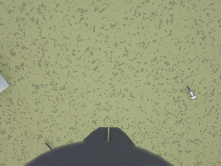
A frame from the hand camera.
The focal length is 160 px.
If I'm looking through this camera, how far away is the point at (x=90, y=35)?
23 cm.
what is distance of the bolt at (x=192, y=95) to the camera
24 cm.
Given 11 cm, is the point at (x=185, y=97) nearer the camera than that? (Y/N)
N.
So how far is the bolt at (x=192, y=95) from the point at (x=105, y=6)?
18 cm.
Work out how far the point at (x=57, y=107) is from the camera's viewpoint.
24 cm.
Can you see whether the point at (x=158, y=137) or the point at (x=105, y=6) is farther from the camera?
The point at (x=158, y=137).
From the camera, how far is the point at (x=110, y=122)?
25 cm.
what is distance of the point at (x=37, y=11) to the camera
22 cm.
